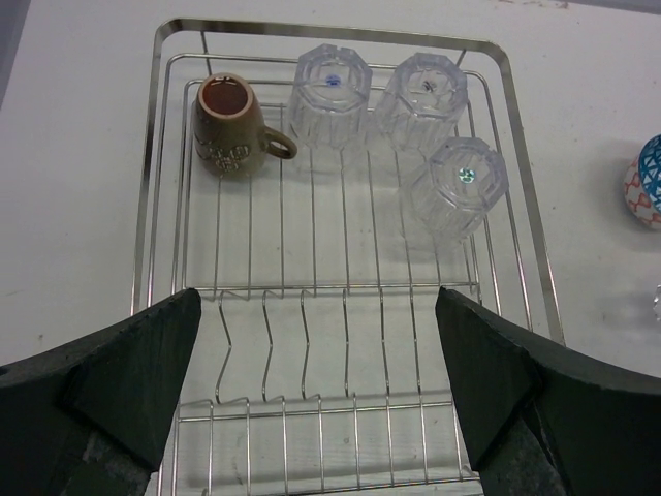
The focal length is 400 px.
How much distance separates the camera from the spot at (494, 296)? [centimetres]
42.0 cm
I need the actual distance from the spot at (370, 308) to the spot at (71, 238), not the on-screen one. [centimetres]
29.3 cm
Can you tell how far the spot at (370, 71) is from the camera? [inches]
13.2 in
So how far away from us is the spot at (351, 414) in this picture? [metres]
0.369 m
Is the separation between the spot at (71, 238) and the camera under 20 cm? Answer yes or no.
no
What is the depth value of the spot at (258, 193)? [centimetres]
41.5 cm
